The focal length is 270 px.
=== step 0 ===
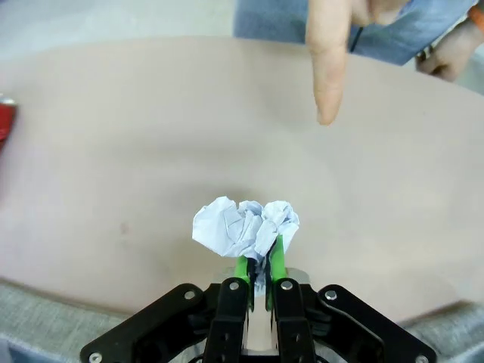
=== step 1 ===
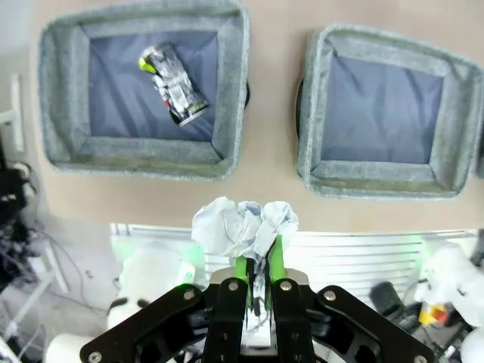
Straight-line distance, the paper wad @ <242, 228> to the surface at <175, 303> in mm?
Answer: 49 mm
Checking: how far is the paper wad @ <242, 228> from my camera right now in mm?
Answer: 132 mm
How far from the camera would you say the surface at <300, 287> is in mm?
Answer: 115 mm
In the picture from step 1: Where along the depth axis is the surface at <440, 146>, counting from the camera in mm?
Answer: 392 mm
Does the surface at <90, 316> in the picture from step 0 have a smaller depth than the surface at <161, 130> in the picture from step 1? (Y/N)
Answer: Y
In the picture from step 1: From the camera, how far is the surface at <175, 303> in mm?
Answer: 103 mm
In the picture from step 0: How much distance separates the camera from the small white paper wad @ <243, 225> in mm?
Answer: 140 mm
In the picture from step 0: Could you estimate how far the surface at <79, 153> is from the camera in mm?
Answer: 214 mm
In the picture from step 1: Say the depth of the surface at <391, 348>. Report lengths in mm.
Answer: 75 mm
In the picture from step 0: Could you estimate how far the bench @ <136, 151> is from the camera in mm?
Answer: 223 mm
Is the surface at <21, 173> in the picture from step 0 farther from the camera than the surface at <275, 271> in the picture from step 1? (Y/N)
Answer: Y
